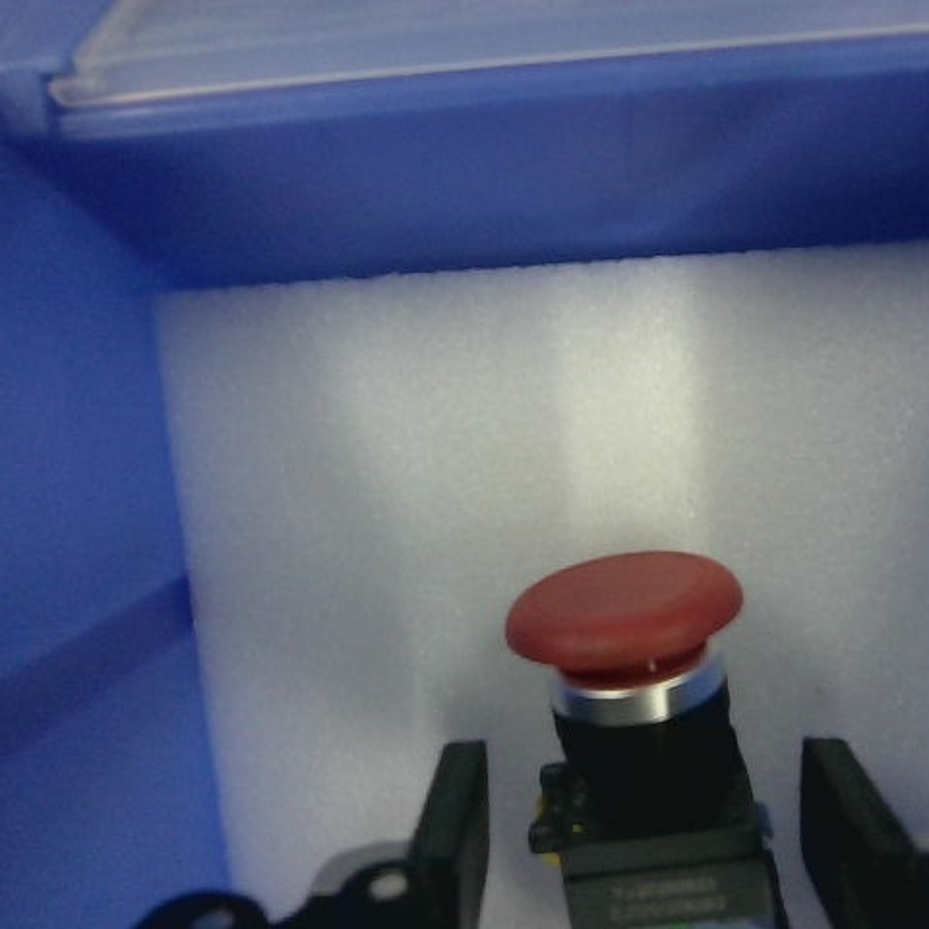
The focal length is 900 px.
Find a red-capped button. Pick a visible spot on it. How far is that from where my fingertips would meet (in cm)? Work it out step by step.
Where the fingertips would meet: at (643, 788), depth ≈ 16.0 cm
Red-capped button: at (626, 616), depth ≈ 14.2 cm
Ahead = object depth - fingertip depth = 14.2 - 16.0 = -1.8 cm
Right of the fingertips ≈ -0.4 cm
Down from the fingertips ≈ -3.4 cm
Distance = √(ahead² + right² + down²) = √((-1.8)² + (-0.4)² + (-3.4)²) = 3.9 cm
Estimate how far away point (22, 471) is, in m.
0.130
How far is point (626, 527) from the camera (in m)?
0.172
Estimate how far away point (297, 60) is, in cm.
12.3
